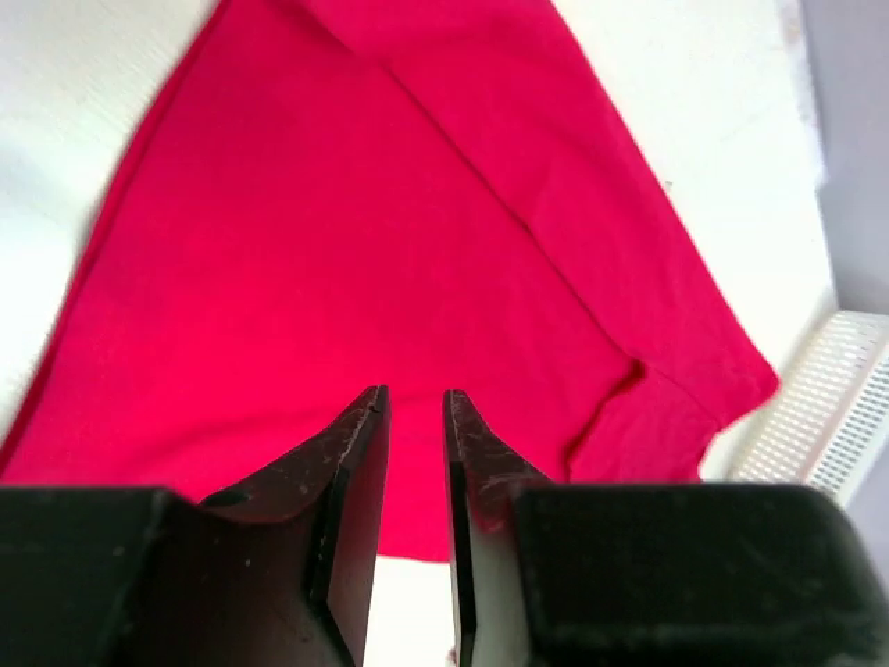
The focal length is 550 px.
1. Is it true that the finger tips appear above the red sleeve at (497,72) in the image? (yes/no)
No.
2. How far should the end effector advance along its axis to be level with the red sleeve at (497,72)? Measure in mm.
Approx. 225 millimeters.
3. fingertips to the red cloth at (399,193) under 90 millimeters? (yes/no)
no
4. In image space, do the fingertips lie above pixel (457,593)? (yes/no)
Yes.
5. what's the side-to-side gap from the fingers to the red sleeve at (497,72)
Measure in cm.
It comes to 3.9 centimeters right.
